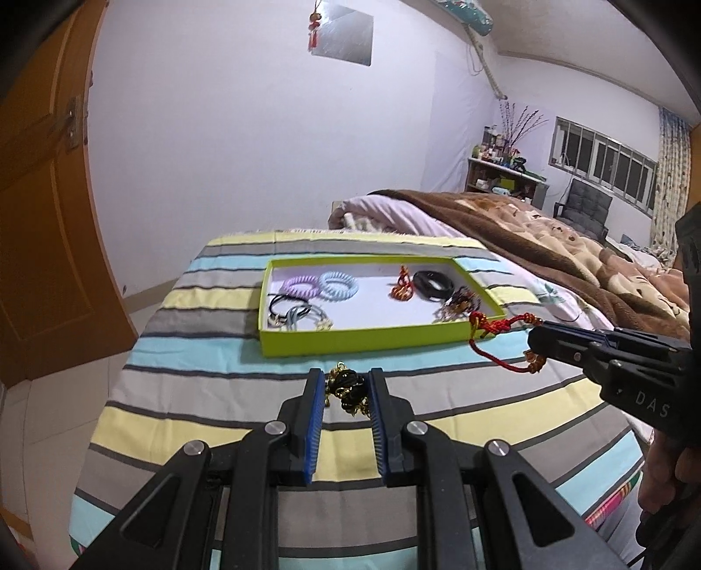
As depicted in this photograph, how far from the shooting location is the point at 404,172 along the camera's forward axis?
5.624ft

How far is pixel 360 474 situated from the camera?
0.554ft

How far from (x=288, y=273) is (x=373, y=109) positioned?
147.9 centimetres

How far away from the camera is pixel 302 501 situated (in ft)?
0.482

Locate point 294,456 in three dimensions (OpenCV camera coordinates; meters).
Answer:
(-0.016, 0.045, 0.070)

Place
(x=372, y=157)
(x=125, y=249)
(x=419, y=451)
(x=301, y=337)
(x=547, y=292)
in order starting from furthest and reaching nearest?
(x=372, y=157) > (x=125, y=249) > (x=547, y=292) > (x=301, y=337) > (x=419, y=451)

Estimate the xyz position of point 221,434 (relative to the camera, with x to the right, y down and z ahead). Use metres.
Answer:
(-0.101, 0.102, 0.181)

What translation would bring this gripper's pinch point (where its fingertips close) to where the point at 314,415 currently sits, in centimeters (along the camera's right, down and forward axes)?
(-1.1, 0.3, -4.3)

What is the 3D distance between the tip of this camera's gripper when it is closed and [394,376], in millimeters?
130

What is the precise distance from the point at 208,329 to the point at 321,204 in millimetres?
1338

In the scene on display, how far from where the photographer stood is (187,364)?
0.764 ft

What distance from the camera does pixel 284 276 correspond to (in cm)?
36.7

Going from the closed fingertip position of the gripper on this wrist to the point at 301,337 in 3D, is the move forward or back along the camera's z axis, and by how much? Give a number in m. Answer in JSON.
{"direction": "forward", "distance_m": 0.113}

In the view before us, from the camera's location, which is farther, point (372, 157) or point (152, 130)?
point (372, 157)

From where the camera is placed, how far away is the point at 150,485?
0.045 meters

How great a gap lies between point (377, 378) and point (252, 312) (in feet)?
0.771

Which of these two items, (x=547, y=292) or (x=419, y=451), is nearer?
(x=419, y=451)

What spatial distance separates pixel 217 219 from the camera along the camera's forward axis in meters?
1.152

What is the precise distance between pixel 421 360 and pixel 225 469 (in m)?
0.234

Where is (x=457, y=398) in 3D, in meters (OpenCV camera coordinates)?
(0.103, 0.087, 0.228)

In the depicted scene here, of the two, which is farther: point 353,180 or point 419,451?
point 353,180

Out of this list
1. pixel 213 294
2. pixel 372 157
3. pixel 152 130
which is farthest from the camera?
pixel 372 157

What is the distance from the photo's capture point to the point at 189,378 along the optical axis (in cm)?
22.0

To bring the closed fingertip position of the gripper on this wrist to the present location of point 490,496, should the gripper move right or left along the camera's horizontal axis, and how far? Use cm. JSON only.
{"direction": "right", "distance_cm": 3.9}

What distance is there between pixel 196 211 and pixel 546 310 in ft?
4.372

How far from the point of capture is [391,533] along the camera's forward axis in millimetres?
130

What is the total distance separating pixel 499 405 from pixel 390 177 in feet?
5.716
